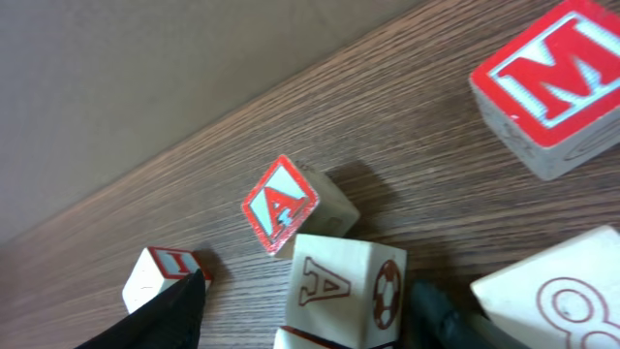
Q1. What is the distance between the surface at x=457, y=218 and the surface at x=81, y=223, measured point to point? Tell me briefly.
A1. Taking depth into account, the surface at x=457, y=218 and the surface at x=81, y=223 are 0.353 m apart.

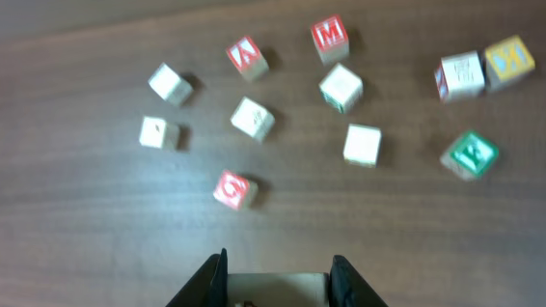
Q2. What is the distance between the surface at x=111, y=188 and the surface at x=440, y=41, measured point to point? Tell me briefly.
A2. Taking depth into account, the surface at x=111, y=188 and the surface at x=440, y=41 are 0.410 m apart.

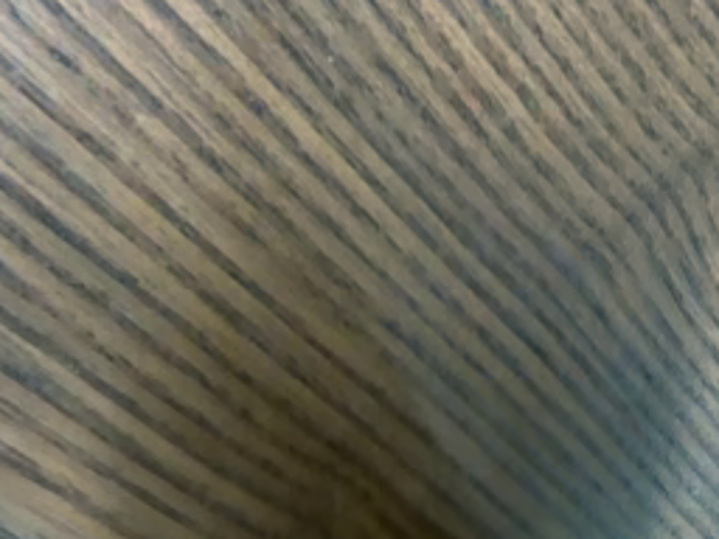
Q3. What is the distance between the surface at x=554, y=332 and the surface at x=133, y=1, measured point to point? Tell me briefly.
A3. Taking depth into account, the surface at x=554, y=332 and the surface at x=133, y=1 are 0.046 m apart.

